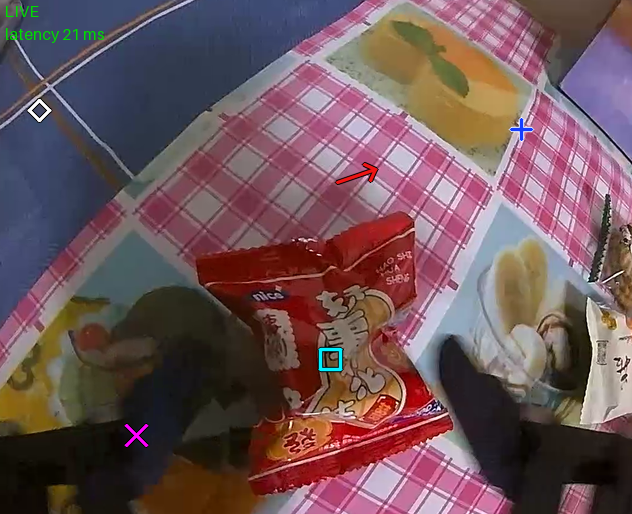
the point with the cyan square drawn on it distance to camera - 3.9 in.
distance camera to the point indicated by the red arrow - 6.5 in.
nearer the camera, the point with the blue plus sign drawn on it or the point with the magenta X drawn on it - The point with the magenta X drawn on it.
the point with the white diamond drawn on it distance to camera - 5.8 in.
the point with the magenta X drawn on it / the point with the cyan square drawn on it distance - 2.1 in.
